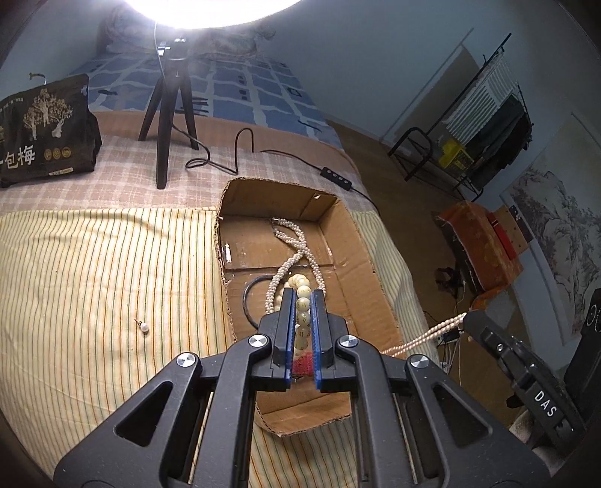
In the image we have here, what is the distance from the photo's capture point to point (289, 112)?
64.0cm

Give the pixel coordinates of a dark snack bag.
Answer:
(47, 130)

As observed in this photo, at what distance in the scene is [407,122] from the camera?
70.78 inches

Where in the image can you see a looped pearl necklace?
[297, 240]

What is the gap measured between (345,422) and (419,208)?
5.083ft

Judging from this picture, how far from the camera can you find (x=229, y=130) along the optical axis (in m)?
0.411

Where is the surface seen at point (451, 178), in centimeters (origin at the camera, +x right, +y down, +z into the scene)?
(185.0, -73.1, 236.3)

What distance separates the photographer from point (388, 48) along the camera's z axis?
3.843 feet

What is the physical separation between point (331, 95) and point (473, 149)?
144.7cm

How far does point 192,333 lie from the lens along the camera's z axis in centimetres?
19.2

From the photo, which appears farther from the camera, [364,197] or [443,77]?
[443,77]

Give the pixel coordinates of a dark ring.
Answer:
[250, 297]

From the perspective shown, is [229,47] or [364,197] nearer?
[364,197]

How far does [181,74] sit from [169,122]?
66 mm

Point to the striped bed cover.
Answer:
(94,270)

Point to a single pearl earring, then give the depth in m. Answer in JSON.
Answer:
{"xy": [144, 327], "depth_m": 0.169}

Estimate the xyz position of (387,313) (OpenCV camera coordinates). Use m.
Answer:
(0.100, 0.087, 0.244)

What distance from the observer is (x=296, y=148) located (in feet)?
1.567

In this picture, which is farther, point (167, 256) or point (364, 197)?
point (364, 197)

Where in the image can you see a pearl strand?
(432,334)

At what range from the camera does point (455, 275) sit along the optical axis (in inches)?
39.91

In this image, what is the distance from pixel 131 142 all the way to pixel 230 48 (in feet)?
2.433

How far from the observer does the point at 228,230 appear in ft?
0.894
